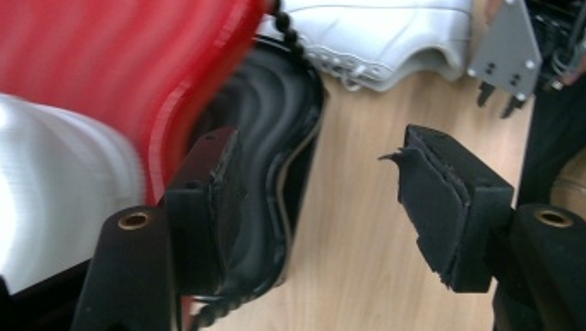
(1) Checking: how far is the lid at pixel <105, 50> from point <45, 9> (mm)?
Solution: Best guess: 39 millimetres.
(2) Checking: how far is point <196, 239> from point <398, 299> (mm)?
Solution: Best guess: 426 millimetres.
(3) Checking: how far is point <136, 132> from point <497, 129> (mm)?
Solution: Best guess: 417 millimetres.
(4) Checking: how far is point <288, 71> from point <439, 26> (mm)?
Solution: Best guess: 171 millimetres.
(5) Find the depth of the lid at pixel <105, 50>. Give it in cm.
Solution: Around 20.6 centimetres.
